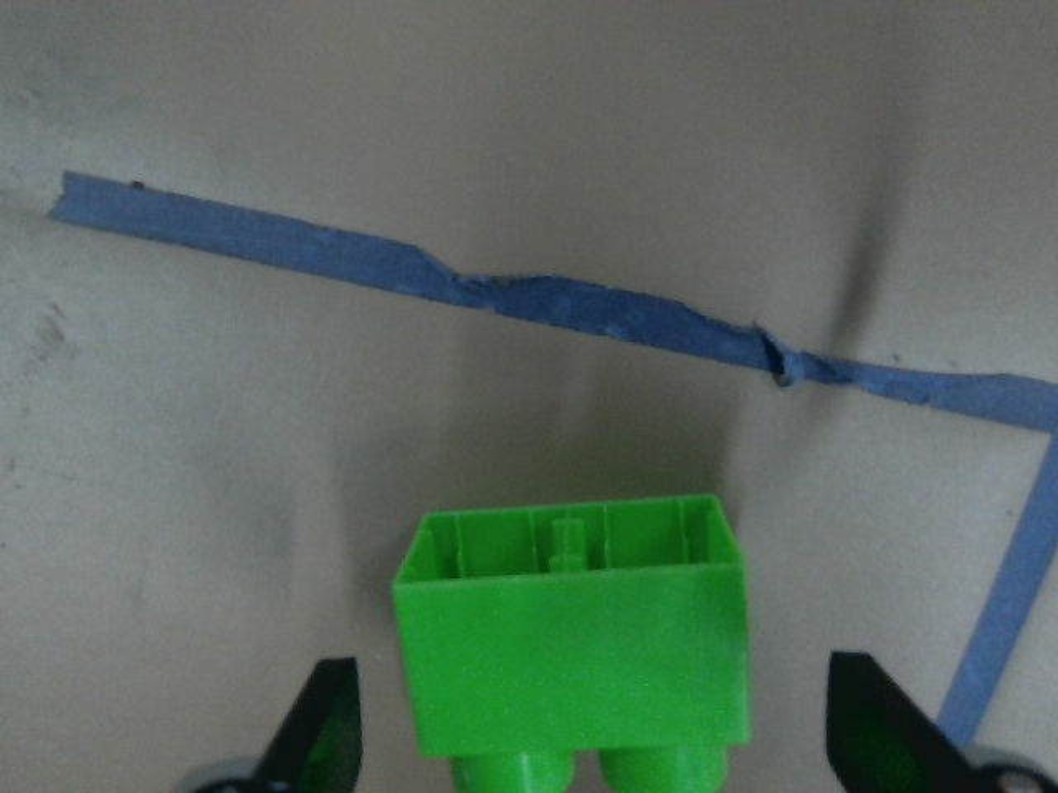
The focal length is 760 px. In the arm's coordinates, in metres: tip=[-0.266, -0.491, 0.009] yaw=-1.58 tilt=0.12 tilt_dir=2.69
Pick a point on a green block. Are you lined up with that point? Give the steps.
Green block: at (567, 628)
Going straight down, the gripper lands at: (590, 678)
Gap right in the picture ≈ -0.004 m
Gap up in the picture ≈ 0.023 m
Picture right, in the arm's axes = (cos(yaw), sin(yaw)) = (cos(-1.58), sin(-1.58)) = (-0.009, -1.000)
Picture up, in the arm's axes = (-sin(yaw), cos(yaw)) = (1.000, -0.009)
Move = gap right * picture right + gap up * picture up = -0.004 * (-0.009, -1.000) + 0.023 * (1.000, -0.009) = (0.023, 0.004) m
Target = tip + move = (-0.266, -0.491) + (0.023, 0.004) = (-0.243, -0.487) m
Distance to move = sqrt(0.023^2 + 0.004^2) = 0.023 m
Lined up (within 0.02 m)? 0.023 >= 0.02, so no
